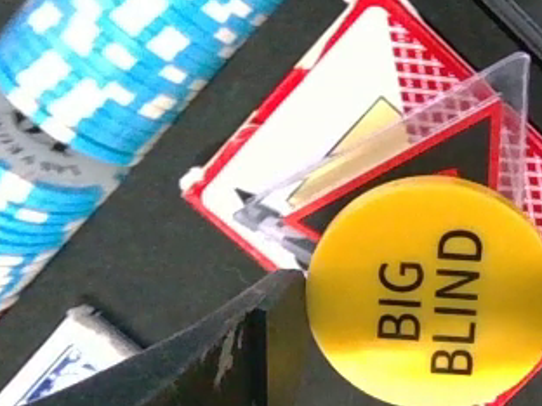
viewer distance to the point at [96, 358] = 196 millimeters
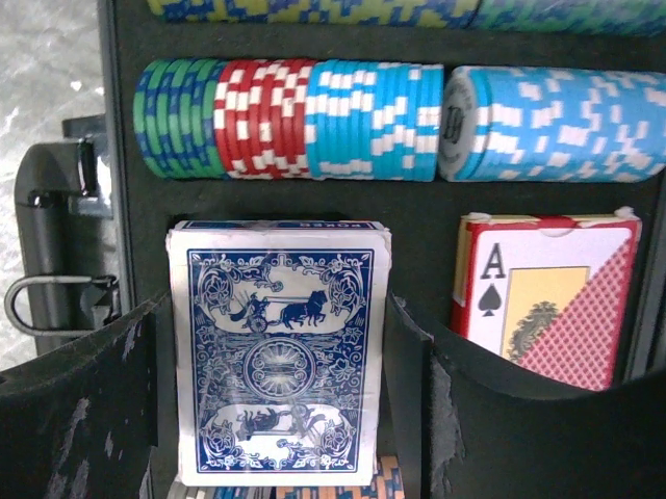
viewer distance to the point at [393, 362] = 125 millimeters
